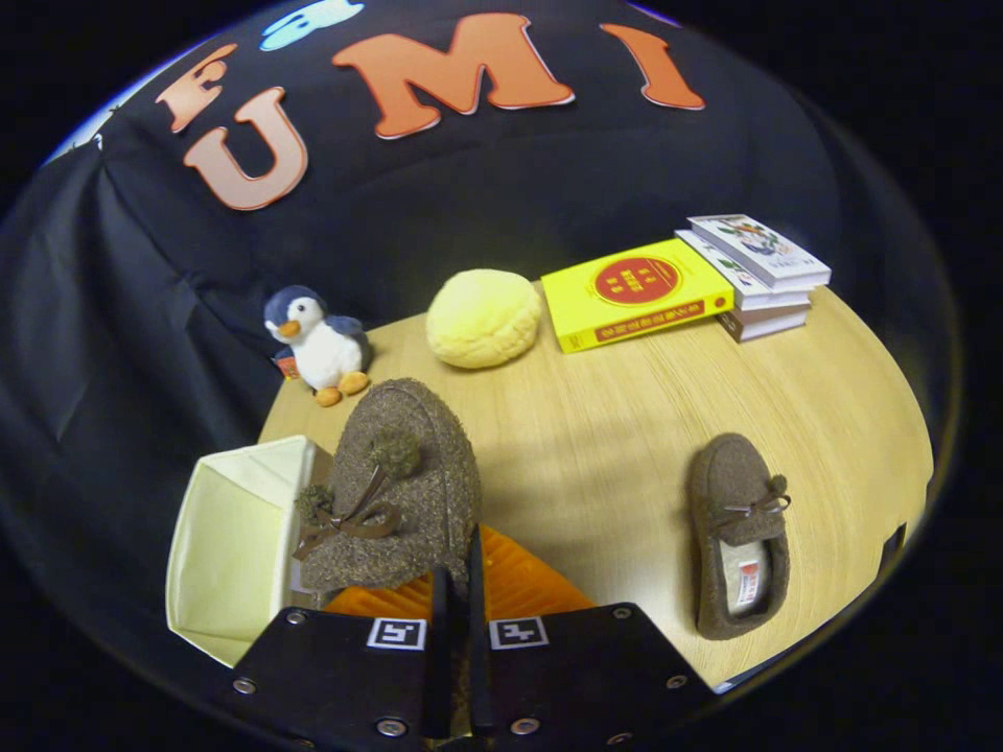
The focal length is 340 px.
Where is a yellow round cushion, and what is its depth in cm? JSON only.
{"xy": [485, 311], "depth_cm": 43.0}
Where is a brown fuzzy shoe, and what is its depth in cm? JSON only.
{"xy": [740, 499], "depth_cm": 19.2}
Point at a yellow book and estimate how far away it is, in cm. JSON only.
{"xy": [647, 288], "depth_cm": 41.6}
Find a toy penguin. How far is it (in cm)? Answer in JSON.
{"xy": [327, 343], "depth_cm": 52.2}
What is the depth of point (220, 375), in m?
0.791
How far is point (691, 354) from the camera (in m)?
0.380
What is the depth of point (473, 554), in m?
0.109
